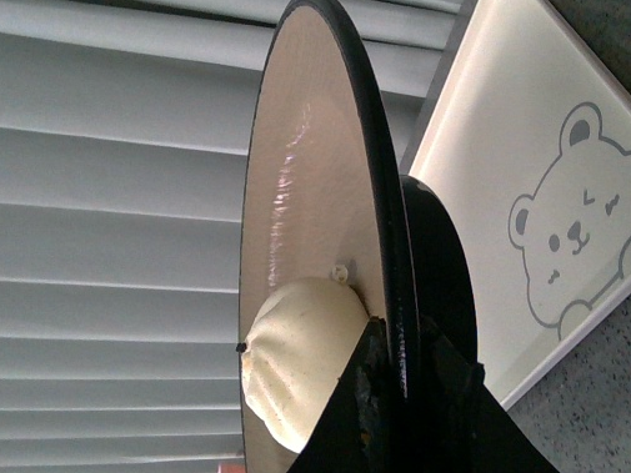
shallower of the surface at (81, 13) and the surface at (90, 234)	The surface at (81, 13).
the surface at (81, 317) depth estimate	78.1cm.
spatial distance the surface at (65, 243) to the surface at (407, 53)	51.0cm.
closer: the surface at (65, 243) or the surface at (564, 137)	The surface at (564, 137).
